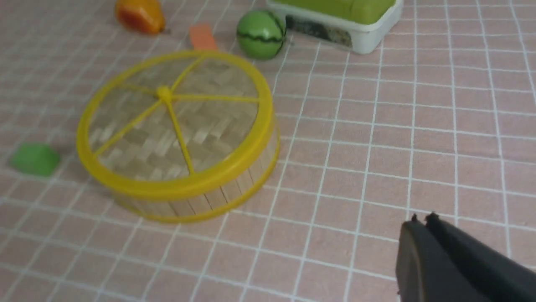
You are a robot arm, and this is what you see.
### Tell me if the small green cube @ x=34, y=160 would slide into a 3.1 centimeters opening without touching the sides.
No

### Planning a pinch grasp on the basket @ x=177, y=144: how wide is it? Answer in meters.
0.215 meters

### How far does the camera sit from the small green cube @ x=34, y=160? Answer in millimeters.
497 millimeters

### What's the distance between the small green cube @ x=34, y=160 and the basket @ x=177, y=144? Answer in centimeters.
23.5 centimeters

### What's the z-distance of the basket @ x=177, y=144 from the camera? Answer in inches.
15.6 inches

